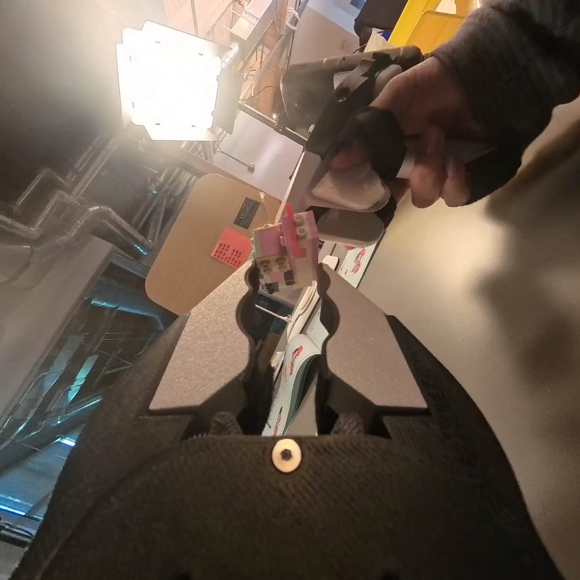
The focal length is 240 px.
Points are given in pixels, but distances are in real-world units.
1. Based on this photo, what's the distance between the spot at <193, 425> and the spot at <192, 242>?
They're about 0.577 metres apart.
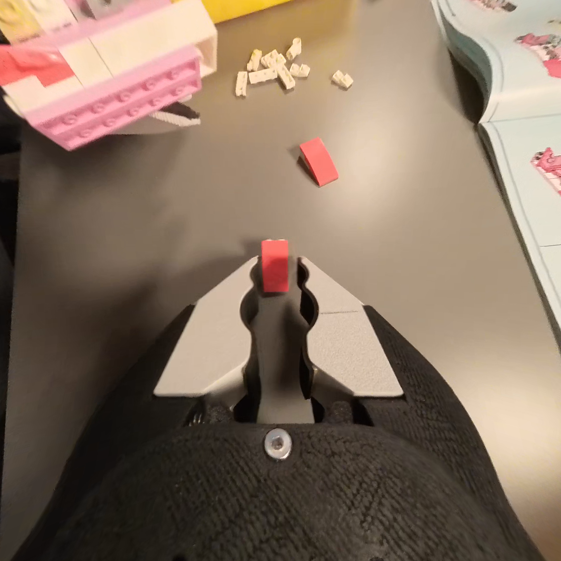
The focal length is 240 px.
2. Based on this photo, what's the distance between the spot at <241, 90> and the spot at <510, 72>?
They're about 0.196 metres apart.
